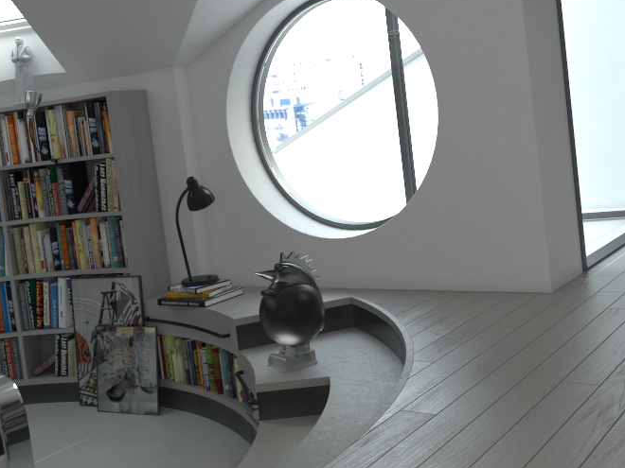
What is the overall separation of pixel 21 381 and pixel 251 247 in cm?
190

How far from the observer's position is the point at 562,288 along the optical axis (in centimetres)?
442

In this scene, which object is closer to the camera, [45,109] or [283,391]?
[283,391]

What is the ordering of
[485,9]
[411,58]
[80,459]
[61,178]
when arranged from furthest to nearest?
[411,58] > [61,178] > [80,459] > [485,9]

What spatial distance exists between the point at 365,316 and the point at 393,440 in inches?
79.5

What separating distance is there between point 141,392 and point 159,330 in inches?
16.0

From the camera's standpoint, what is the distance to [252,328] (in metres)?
4.57

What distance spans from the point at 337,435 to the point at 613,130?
2614 centimetres

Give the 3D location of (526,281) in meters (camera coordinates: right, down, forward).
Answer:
(1.09, 0.24, 4.42)

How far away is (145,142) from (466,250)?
2.24 m

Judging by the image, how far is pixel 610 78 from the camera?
27.1 metres

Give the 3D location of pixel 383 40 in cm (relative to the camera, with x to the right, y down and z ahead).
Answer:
(298, -821, 3541)

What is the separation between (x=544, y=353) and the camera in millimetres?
3349

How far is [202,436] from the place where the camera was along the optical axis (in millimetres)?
4808

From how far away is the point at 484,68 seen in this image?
4339 mm

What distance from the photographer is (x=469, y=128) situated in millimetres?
4442

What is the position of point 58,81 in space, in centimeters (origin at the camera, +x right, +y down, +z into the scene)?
(-178, -106, 571)

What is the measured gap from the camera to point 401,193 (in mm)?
24881

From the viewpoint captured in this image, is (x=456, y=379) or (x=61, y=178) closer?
(x=456, y=379)

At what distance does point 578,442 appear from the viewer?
8.09 feet

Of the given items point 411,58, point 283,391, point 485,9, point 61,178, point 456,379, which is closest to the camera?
point 456,379

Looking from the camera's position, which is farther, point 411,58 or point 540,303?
point 411,58

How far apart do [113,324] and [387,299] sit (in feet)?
6.26
